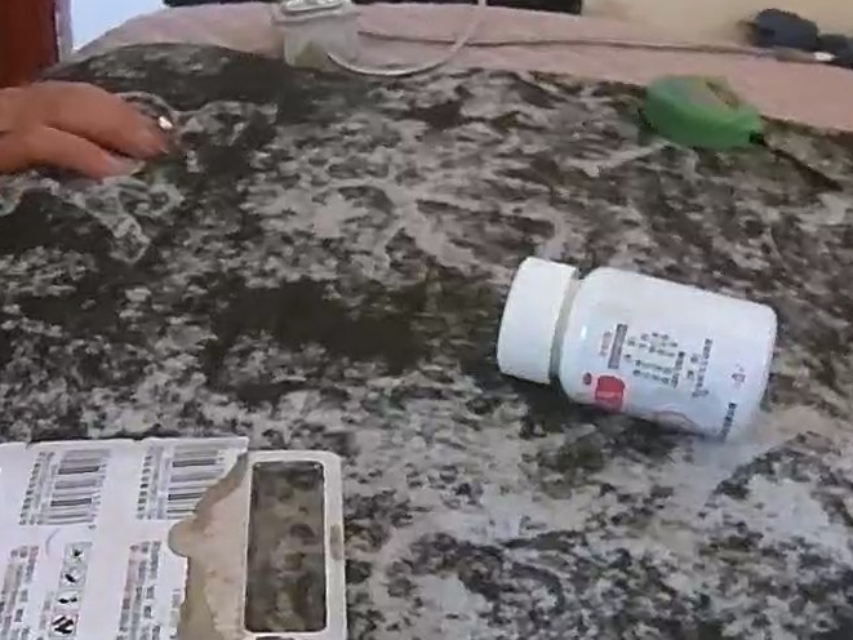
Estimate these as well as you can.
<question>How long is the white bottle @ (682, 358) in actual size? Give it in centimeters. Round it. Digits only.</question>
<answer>8</answer>
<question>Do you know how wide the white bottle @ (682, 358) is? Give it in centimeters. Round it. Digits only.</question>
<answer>4</answer>
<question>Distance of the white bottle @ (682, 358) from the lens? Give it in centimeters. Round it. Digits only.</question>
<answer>26</answer>
